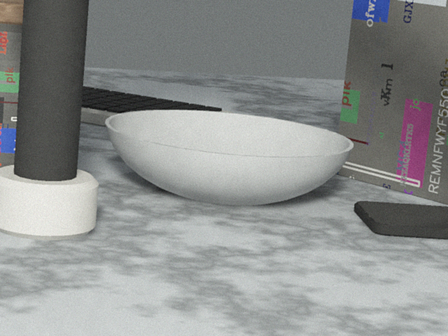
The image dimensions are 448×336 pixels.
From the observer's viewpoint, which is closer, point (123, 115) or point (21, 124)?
point (21, 124)

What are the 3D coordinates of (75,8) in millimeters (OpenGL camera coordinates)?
(-90, 97, -720)

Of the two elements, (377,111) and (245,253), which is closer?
(245,253)

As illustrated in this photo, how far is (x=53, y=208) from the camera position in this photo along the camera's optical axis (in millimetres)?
726

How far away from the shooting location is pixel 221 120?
0.993 metres

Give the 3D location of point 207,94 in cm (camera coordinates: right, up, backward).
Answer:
(-2.0, 8.8, -143.6)

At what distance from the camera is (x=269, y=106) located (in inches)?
54.80

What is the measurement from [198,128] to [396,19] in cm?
18.5

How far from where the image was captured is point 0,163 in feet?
2.881

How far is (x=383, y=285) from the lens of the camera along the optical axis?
2.311ft

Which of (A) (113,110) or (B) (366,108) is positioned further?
(A) (113,110)

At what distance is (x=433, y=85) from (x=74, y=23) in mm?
341

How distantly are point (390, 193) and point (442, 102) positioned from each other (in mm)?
86

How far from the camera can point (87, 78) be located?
58.38 inches

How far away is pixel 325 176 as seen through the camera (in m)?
0.860

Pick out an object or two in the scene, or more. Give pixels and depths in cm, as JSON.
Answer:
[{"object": "bowl", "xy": [225, 169], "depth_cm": 81.7}]

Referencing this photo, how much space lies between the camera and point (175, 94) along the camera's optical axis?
141.0 centimetres

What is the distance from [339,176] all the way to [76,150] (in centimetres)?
33.2
